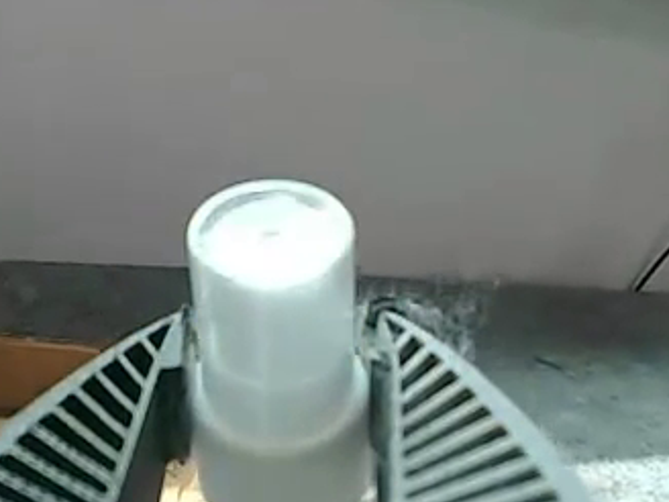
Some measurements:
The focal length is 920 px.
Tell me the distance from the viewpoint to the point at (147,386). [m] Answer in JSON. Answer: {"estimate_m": 0.121}
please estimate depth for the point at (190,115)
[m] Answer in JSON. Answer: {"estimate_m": 0.522}
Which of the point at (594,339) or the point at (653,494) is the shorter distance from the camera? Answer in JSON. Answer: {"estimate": "point at (653,494)"}
